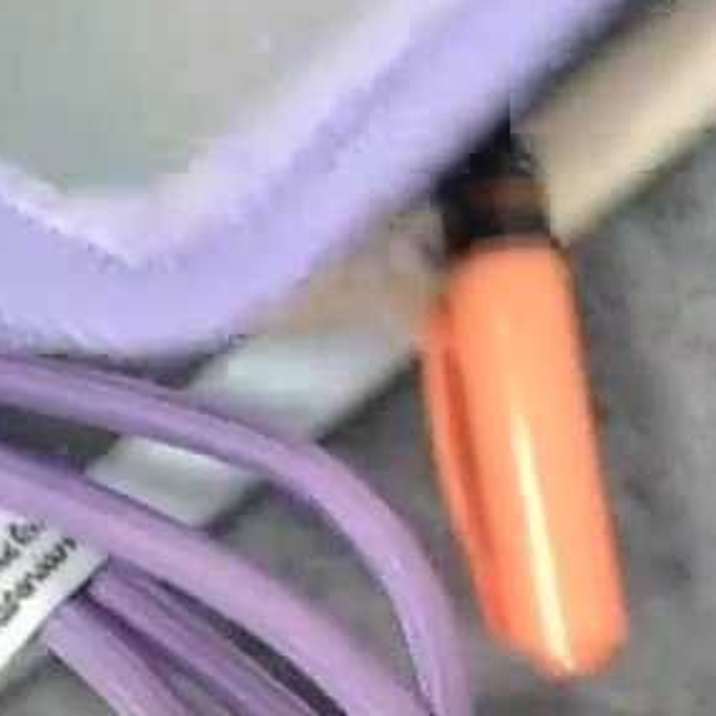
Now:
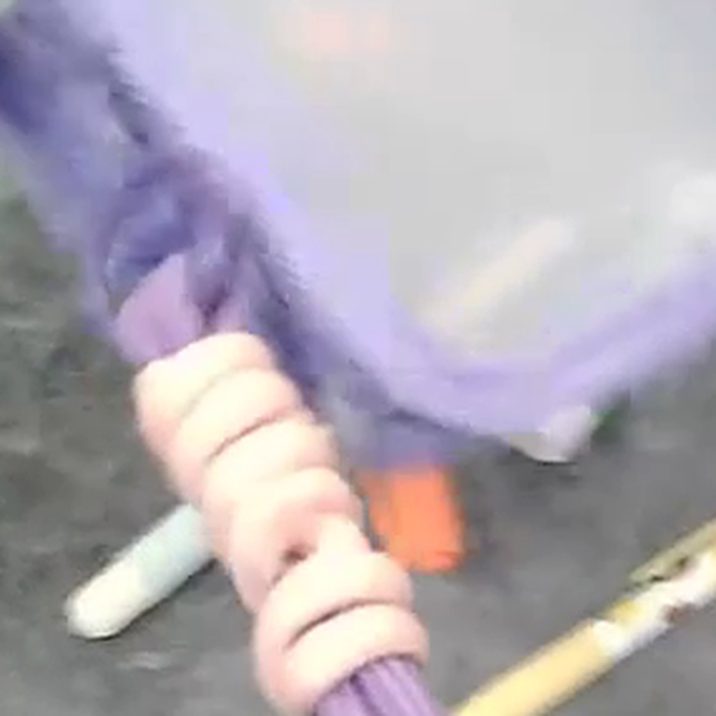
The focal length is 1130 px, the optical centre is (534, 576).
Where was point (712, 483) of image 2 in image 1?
out of view
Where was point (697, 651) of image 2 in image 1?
out of view
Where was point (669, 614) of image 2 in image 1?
out of view
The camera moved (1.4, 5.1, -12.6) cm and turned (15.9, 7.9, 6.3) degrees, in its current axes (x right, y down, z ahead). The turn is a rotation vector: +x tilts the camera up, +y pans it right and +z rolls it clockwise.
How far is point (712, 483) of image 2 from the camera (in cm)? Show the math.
Same point in image 1: out of view, so can't triangulate
Depth by eye ≈ 28.3 cm
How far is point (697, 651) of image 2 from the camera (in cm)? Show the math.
Same point in image 1: out of view, so can't triangulate
Depth by eye ≈ 27.3 cm
